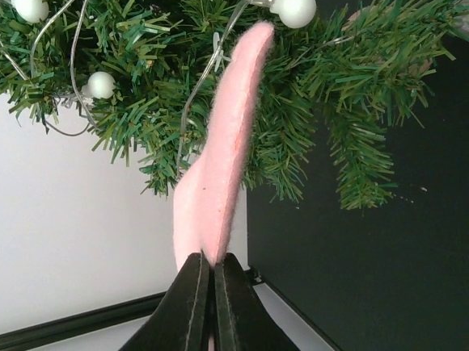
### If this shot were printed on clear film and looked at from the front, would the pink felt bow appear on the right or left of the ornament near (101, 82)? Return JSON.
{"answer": "right"}

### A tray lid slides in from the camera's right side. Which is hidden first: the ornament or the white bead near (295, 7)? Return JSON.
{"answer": "the white bead"}

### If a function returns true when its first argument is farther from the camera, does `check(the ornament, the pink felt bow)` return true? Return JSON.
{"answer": "yes"}

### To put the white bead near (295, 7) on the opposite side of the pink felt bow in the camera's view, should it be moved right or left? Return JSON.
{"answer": "left"}

